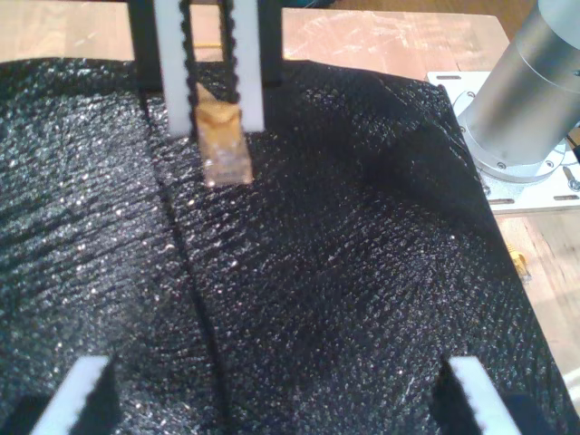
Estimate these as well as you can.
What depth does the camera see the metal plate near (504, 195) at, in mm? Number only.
569
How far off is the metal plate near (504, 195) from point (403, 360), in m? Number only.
0.27
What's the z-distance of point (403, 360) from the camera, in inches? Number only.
15
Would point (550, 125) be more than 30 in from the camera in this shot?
No.
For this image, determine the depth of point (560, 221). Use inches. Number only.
22
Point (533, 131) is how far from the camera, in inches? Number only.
21
